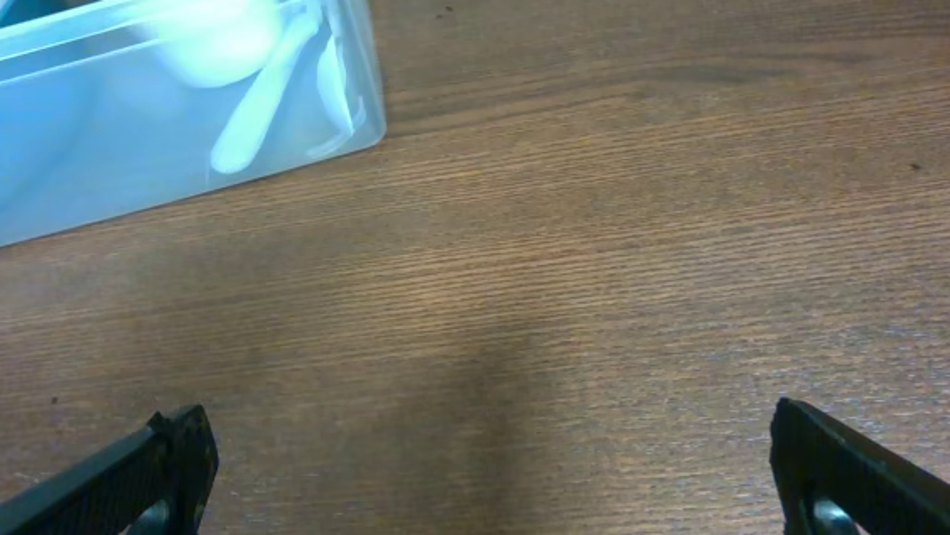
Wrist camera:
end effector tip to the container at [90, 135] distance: 18.9 cm
